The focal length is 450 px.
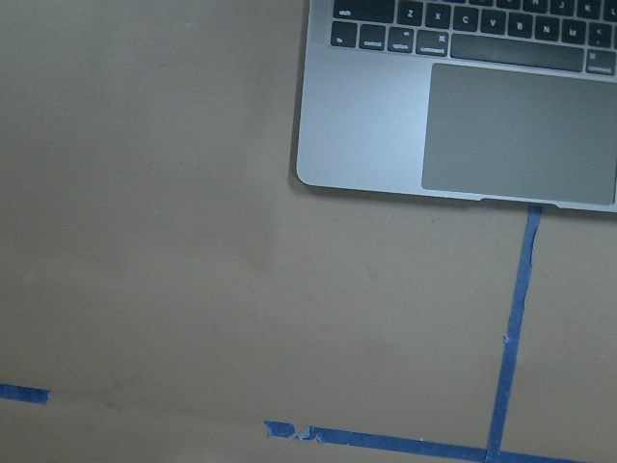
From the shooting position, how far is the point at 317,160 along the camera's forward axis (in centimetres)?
30.2

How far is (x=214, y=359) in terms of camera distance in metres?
0.303

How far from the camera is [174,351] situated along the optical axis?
0.301 metres

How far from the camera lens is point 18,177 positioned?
0.295 metres

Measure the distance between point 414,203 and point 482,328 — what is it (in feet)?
0.326

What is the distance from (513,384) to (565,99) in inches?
7.93

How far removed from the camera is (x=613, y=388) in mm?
316

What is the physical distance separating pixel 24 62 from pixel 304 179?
201mm

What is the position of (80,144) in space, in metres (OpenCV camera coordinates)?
(-0.152, -0.060, 0.297)

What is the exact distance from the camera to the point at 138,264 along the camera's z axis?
30.0cm

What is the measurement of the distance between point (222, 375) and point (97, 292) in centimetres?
10.0

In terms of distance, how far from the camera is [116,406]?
0.299 meters

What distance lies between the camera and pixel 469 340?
1.021ft

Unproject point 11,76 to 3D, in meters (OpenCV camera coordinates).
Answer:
(-0.197, -0.104, 0.295)

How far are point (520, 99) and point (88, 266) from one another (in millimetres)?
314

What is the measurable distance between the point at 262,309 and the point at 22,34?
0.795 ft

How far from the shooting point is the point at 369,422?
30.8 centimetres

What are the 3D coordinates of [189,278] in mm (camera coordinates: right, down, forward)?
(-80, 30, 301)
